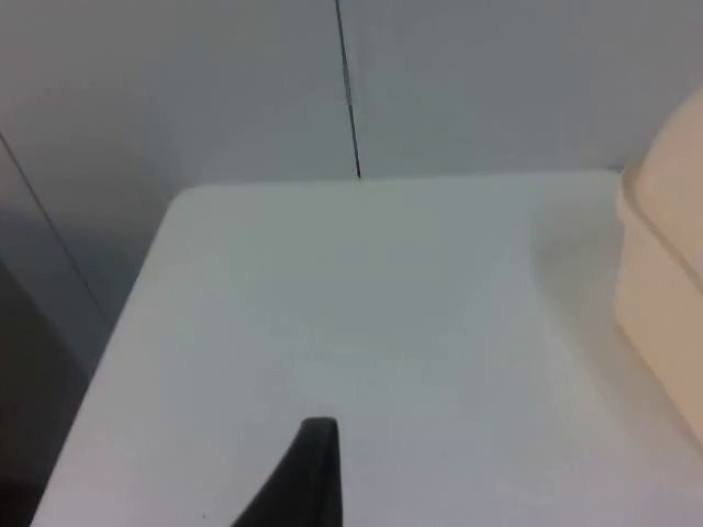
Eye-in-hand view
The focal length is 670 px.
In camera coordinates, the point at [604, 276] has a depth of 60.9 cm.
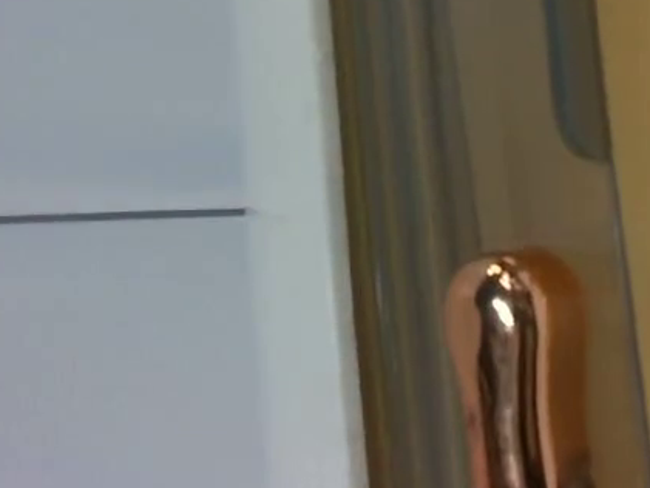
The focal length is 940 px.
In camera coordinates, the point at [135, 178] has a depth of 37.4 cm.
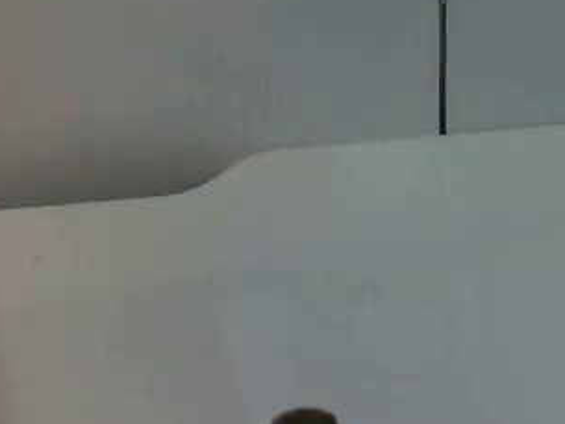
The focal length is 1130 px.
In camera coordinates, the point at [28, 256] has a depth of 64.1 cm.
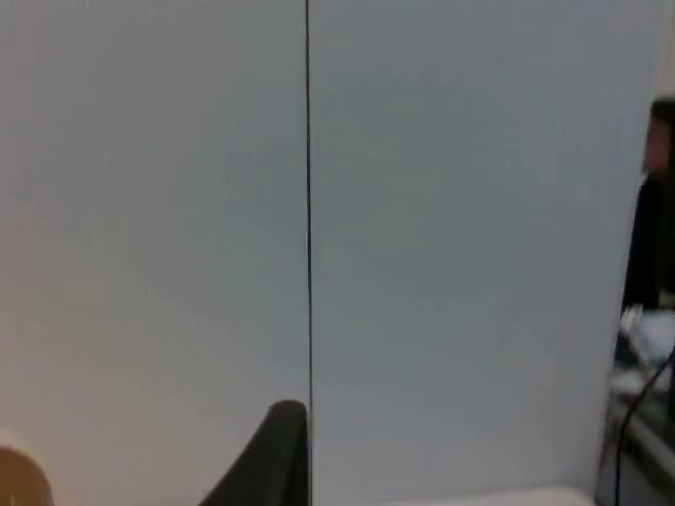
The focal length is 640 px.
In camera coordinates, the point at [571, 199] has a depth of 77.7 cm.
